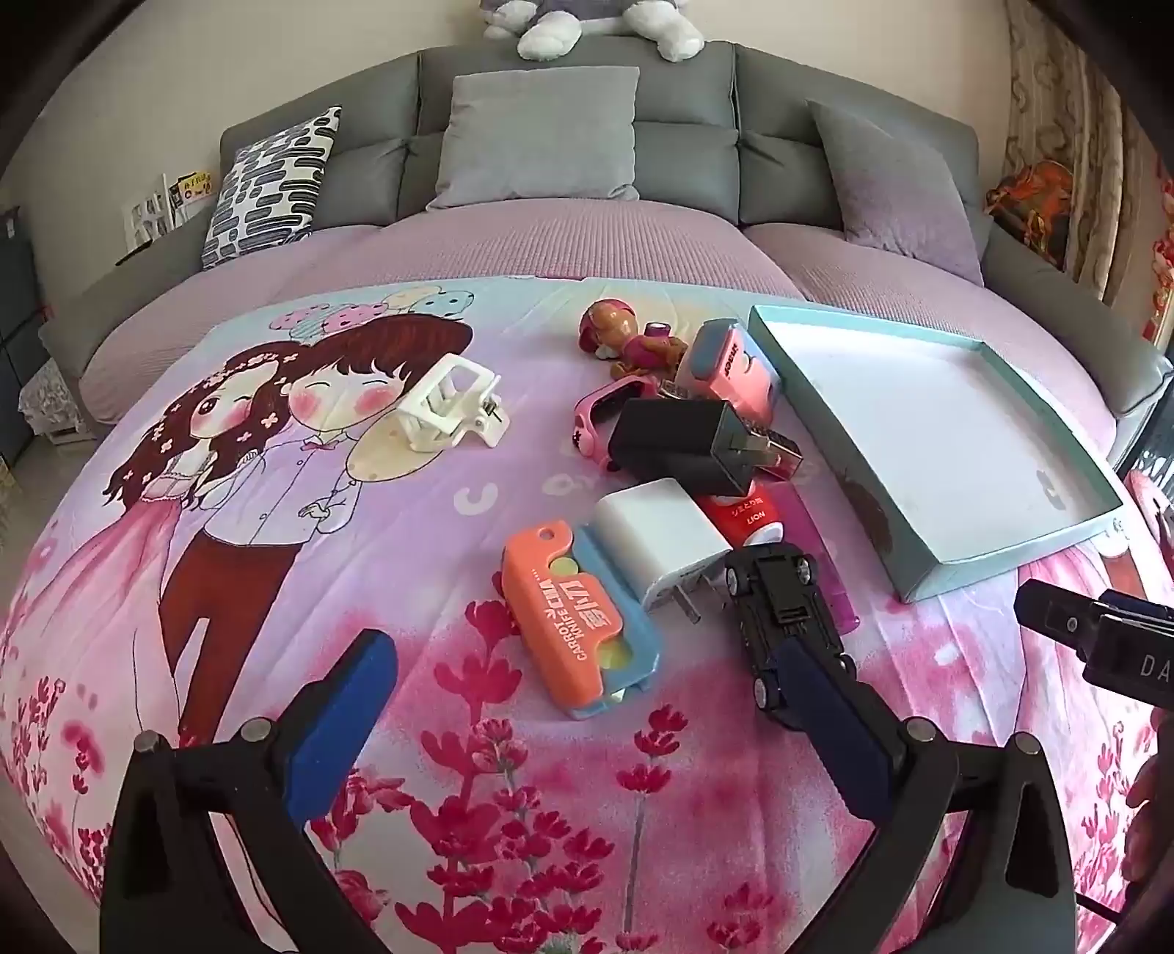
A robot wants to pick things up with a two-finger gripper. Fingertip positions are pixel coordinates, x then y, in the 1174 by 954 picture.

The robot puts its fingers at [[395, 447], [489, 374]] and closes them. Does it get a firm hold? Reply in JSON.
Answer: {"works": true}

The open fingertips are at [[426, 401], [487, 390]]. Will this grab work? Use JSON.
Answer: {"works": false, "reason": "too_narrow"}

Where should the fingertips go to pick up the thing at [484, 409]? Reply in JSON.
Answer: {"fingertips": [[384, 426], [520, 396]]}

